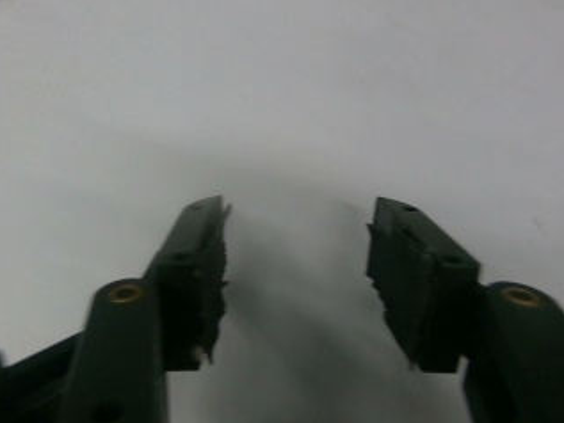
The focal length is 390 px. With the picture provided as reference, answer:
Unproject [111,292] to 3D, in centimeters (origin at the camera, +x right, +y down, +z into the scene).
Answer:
(-3.2, 1.5, 7.0)

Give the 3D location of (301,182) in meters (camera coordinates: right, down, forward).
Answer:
(0.007, -0.011, 0.152)

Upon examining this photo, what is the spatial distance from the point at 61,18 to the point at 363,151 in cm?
16.5

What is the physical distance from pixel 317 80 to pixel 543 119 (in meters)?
0.097

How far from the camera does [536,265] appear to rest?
0.460ft

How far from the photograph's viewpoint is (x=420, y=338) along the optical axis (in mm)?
80

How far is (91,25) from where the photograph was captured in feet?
0.610

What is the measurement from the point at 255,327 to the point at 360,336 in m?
0.035

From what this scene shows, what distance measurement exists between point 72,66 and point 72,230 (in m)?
0.084

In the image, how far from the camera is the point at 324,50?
184 mm

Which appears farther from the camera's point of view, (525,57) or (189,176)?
(525,57)

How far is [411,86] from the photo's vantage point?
0.176 m

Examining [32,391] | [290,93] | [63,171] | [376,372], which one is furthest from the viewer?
[290,93]

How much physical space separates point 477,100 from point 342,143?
0.215ft

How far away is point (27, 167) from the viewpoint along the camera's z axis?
15.0cm

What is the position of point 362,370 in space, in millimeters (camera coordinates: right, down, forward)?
(25, 51, 126)

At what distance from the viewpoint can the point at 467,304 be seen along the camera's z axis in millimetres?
77

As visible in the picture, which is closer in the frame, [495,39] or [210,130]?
[210,130]

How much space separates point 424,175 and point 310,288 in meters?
0.065

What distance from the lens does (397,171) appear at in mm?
155

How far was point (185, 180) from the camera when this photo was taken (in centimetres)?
15.0

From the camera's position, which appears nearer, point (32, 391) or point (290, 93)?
point (32, 391)

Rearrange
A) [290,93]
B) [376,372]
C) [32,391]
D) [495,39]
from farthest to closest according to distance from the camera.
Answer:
[495,39], [290,93], [376,372], [32,391]
